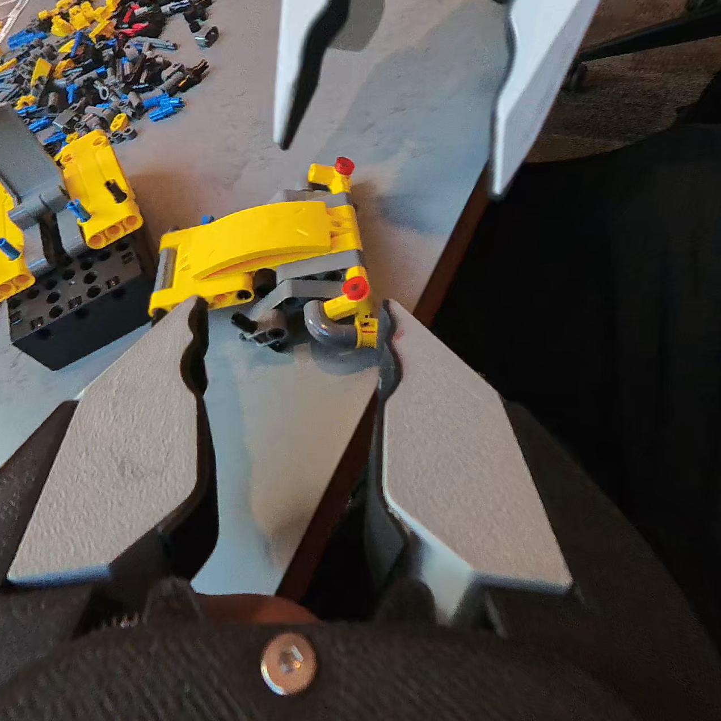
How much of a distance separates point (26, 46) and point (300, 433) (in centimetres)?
40.4

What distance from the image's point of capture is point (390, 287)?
17.3cm

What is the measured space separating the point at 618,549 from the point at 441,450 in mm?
28

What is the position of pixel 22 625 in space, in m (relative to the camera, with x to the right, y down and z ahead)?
(-0.042, 0.033, 0.052)

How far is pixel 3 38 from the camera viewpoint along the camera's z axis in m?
0.35

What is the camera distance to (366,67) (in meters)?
0.24

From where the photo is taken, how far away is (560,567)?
0.07 metres

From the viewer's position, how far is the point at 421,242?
181 millimetres

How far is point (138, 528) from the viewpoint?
0.211 feet

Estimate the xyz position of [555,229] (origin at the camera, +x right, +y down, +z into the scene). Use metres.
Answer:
(0.120, -0.086, 0.313)

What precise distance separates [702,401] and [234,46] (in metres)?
0.33

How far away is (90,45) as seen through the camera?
0.931 ft

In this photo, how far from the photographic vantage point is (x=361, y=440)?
0.15m

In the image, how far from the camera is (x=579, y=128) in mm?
1128

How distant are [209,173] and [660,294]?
0.818ft

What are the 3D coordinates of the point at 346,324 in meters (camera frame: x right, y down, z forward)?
(-0.007, -0.012, 0.152)

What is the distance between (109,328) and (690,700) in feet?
0.61
